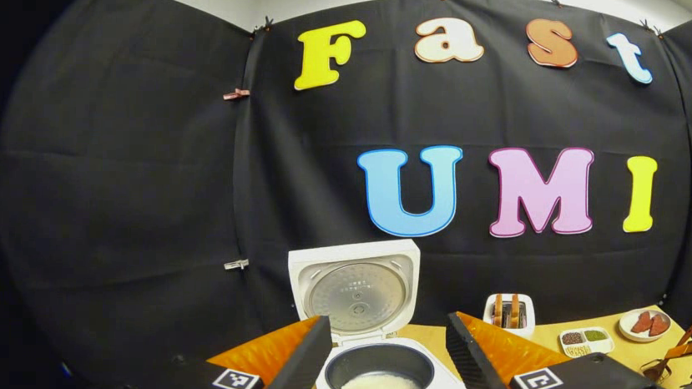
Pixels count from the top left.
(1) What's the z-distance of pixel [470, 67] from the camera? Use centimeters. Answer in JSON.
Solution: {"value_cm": 71.3}
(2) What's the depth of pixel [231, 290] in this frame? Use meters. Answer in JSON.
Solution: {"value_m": 0.911}
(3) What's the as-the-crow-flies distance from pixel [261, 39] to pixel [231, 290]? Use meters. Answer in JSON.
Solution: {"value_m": 1.220}
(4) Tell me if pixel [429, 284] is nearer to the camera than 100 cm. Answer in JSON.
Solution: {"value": true}
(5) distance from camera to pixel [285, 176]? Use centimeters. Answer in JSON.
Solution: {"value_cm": 94.3}
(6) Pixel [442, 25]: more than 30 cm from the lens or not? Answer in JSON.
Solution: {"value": true}
